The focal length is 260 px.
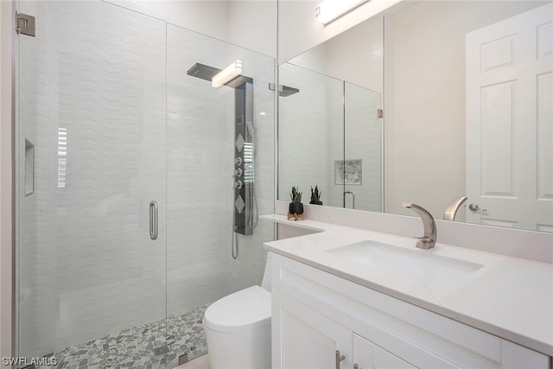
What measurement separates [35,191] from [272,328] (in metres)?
1.57

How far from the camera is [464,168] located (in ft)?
3.51

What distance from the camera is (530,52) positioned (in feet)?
2.96

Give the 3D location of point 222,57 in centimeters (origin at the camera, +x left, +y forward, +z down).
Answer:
(45, 220, -106)

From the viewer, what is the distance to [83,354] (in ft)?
5.41

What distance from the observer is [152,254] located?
1.92 meters

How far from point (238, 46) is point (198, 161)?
3.52 ft

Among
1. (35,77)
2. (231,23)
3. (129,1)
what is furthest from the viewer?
(231,23)

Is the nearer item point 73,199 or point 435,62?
point 435,62

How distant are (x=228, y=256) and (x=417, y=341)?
1790 millimetres

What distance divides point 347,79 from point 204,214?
1.48m

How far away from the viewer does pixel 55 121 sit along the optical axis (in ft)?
5.34

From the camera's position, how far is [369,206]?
4.59 feet

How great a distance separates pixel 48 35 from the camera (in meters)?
1.61

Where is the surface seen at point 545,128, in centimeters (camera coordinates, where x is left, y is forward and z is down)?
(-89, 87, -19)

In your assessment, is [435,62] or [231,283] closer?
[435,62]

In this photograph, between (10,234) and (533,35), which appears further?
(10,234)

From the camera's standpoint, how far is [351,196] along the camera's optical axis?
1.51 m

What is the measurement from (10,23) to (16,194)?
0.77 metres

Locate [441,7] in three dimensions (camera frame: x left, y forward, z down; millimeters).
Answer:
(-717, 1145, -771)

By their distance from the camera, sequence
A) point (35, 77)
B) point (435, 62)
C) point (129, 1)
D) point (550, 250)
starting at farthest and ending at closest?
point (129, 1), point (35, 77), point (435, 62), point (550, 250)

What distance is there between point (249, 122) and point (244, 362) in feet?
5.49
